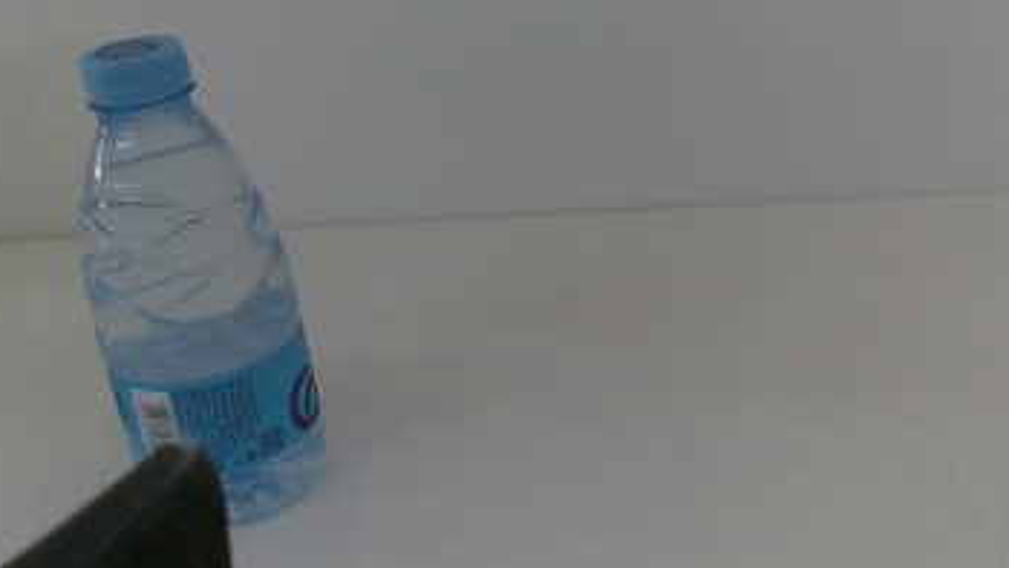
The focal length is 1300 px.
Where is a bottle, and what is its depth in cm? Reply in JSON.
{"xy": [188, 281], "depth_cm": 40.7}
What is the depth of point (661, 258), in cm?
59.6
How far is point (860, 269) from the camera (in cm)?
56.9
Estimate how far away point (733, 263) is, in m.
0.583
